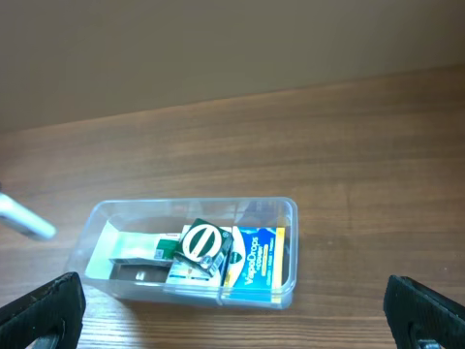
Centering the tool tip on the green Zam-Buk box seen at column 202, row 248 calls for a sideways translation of 5.6 cm left.
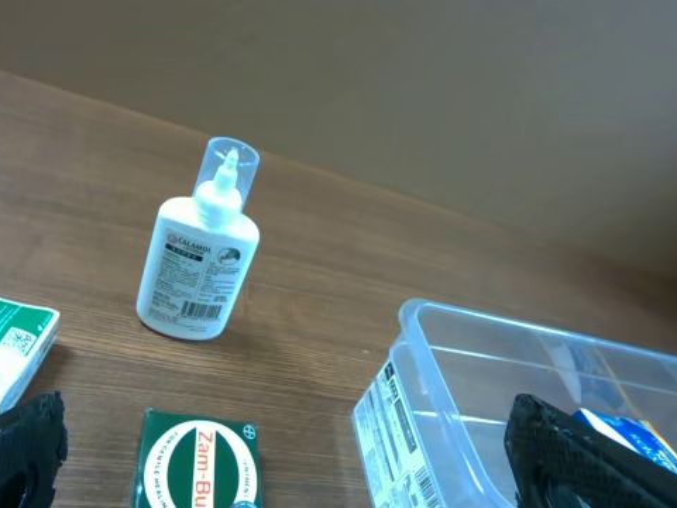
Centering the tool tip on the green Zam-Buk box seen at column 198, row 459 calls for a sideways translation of 4.4 cm left.
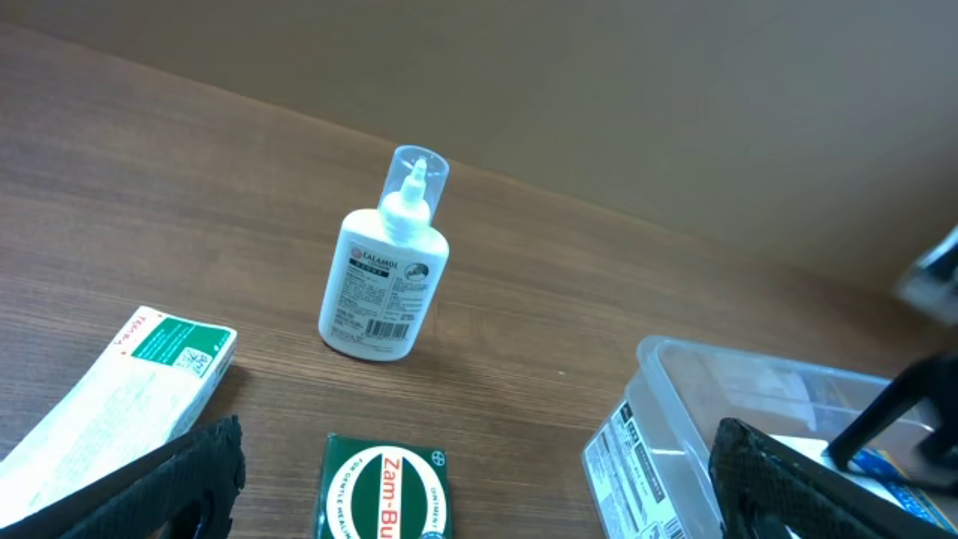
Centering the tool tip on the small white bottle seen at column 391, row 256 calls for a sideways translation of 4.8 cm left.
